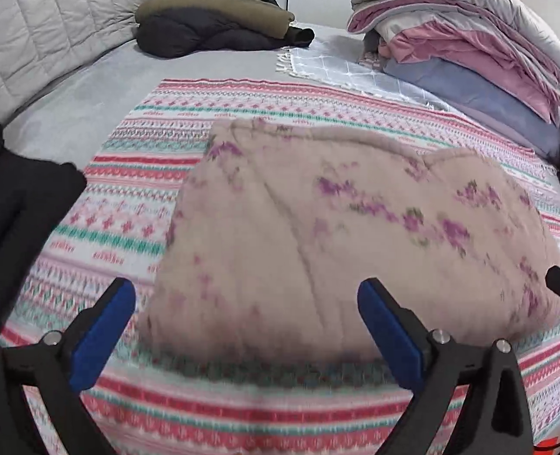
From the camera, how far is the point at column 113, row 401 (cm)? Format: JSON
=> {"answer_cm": 17.4}
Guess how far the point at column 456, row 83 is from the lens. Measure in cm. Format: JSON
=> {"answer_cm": 59.2}
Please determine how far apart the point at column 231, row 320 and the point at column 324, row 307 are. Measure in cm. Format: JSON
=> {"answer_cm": 6.3}
